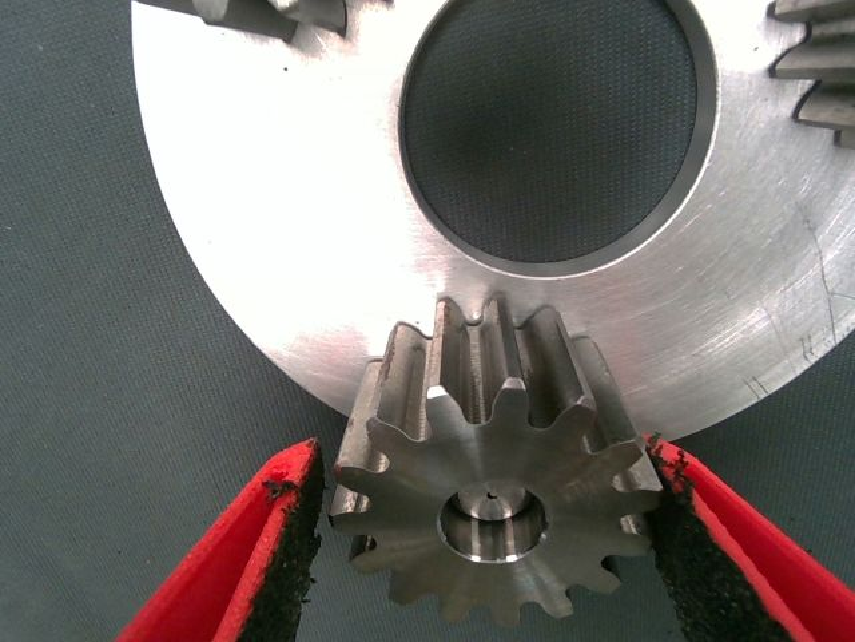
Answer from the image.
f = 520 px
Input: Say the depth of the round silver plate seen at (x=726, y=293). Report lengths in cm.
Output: About 9.6 centimetres.
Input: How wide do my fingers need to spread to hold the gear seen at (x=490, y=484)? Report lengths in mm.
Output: roughly 49 millimetres
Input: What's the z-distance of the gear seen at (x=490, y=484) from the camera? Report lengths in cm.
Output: 7.7 centimetres or so.
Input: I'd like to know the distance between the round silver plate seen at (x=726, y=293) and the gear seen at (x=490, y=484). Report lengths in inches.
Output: About 2.3 inches.
